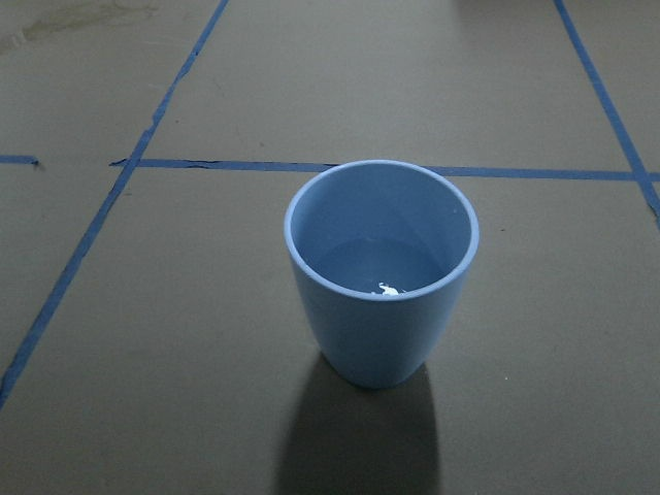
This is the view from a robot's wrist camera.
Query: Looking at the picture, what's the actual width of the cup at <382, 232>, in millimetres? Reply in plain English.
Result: In reality, the cup at <382, 232> is 76 mm wide.
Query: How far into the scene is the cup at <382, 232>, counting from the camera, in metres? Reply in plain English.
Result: Relative to the camera, the cup at <382, 232> sits at a depth of 0.249 m.
